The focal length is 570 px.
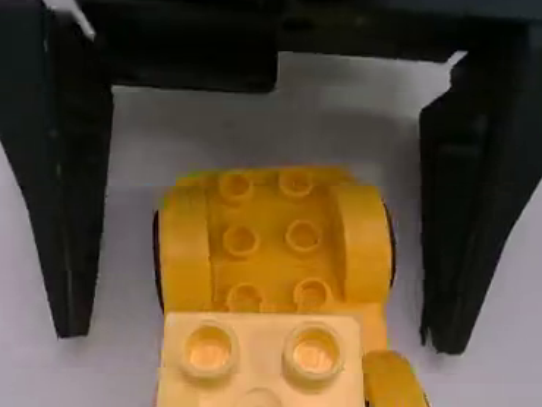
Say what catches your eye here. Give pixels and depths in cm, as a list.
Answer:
- pale yellow two-by-two block (261, 387): 8.8 cm

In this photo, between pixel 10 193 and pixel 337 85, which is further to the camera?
pixel 337 85

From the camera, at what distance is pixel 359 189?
144 mm

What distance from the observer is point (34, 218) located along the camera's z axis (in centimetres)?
13.0

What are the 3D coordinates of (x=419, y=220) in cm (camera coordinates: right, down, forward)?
(4.6, 0.5, 17.7)

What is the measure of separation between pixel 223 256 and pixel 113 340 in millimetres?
40

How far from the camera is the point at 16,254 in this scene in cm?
16.2

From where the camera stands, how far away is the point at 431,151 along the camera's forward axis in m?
0.175

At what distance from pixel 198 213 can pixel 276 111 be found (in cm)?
6.9

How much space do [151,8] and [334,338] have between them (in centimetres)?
9.4

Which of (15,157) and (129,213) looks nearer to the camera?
(15,157)

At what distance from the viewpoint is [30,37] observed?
119mm

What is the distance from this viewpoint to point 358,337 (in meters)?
0.090

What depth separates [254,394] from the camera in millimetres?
87

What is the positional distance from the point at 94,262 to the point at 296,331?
3.13 inches

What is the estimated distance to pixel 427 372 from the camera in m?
0.153

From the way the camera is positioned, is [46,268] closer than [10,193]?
Yes

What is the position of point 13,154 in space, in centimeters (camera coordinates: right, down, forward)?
(-5.7, -1.1, 12.5)
